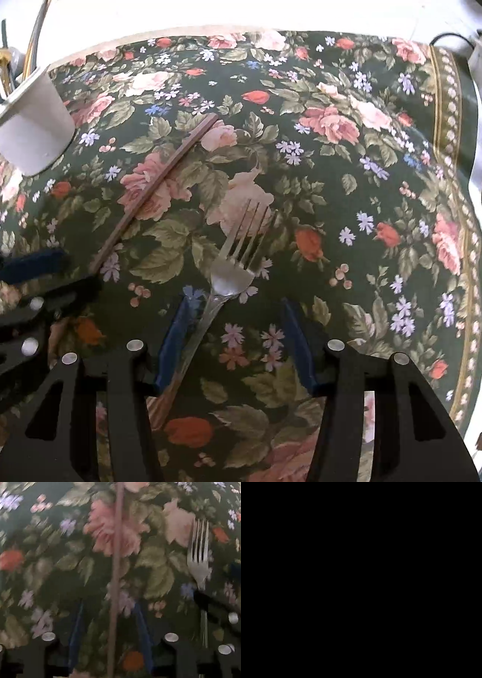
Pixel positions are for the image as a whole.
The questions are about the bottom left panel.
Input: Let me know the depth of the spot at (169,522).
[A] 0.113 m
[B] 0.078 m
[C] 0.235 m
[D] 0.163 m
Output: D
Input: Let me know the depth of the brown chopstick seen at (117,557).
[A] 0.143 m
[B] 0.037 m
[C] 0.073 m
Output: A
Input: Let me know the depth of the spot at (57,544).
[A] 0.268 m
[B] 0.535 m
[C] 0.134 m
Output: C
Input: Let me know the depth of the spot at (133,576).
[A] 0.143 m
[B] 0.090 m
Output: A
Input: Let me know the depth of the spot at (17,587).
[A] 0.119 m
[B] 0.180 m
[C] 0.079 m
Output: A
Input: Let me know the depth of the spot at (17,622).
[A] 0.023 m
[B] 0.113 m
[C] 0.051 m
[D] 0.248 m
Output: B
